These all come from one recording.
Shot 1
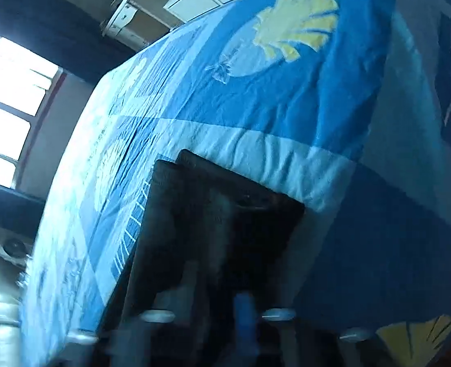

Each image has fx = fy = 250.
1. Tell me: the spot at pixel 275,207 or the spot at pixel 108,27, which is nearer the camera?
spot at pixel 275,207
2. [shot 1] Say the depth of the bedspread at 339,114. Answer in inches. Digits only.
5
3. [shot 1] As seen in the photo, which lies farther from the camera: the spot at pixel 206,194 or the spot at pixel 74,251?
spot at pixel 74,251
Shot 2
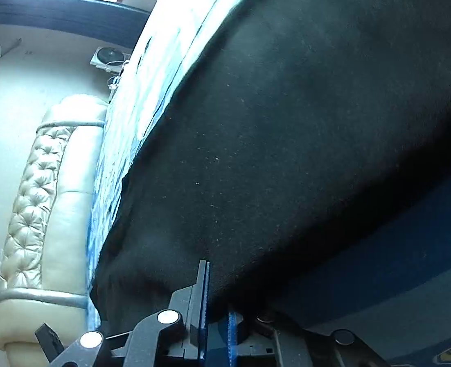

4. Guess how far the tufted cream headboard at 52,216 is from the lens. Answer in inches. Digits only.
46
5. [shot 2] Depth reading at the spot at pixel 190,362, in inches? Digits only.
2
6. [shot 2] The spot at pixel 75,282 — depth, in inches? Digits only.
40
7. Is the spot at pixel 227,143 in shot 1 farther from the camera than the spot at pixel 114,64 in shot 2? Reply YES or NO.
NO
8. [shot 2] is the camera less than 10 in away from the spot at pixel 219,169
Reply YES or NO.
YES
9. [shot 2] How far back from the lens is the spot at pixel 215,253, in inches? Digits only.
5
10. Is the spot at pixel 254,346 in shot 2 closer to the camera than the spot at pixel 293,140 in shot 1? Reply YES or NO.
YES
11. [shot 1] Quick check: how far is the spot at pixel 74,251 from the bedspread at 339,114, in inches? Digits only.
18
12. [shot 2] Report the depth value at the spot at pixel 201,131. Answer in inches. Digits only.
6
